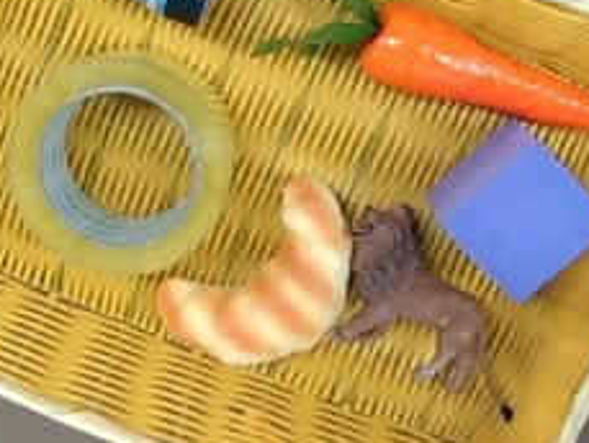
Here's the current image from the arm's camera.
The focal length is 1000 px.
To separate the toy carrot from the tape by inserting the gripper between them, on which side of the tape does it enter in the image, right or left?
Right.
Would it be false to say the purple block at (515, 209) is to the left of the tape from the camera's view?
Yes.
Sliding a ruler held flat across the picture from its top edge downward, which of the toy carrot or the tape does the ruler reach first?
The toy carrot.
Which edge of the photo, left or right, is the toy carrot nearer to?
Right.
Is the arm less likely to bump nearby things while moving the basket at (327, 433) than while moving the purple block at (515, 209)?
No.
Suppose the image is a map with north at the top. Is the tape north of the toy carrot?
No.
